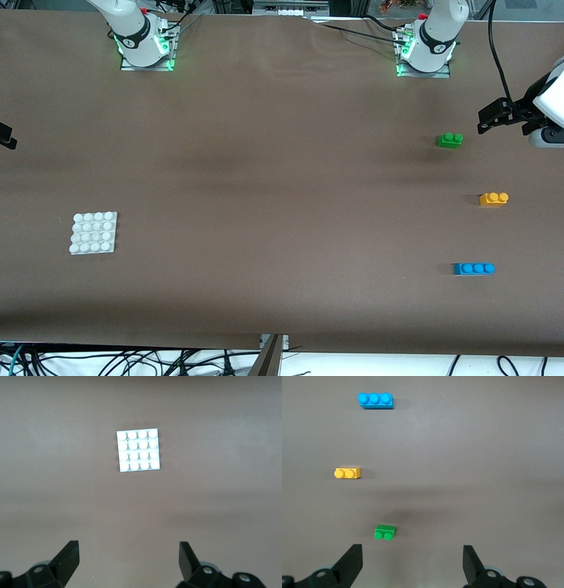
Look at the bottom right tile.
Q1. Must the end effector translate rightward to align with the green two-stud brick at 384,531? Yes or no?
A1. No.

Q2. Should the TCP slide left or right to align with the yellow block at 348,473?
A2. Left.

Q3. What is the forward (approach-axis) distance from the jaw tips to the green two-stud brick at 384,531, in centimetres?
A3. 38.7 cm.

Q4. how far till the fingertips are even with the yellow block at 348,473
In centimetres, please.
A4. 35.7 cm.

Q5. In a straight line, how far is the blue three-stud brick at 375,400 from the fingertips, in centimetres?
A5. 45.0 cm.

